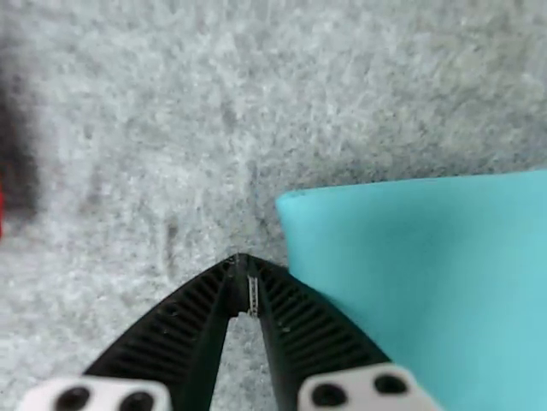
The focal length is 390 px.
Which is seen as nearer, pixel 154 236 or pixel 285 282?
pixel 285 282

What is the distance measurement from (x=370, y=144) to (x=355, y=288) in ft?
0.152

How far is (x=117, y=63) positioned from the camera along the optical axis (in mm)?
115

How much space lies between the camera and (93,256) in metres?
0.134

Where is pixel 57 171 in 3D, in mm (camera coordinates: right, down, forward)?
(-65, -9, 124)

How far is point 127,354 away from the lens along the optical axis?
8.3 centimetres

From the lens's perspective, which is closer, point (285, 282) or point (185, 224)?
point (285, 282)

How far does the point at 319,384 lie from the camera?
0.243 ft

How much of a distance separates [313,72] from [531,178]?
0.071 m

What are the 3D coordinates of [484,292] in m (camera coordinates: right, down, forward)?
(0.070, 0.029, 0.125)

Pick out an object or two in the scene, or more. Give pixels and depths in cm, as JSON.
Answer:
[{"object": "teal shirt", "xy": [427, 283], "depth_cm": 12.2}]

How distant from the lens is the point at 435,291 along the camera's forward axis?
12.3 centimetres

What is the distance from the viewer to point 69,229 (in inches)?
5.15

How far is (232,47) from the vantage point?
115 millimetres

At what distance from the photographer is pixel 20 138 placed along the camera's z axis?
0.120 meters

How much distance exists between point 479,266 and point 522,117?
0.166 feet

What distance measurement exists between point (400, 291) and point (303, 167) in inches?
1.95
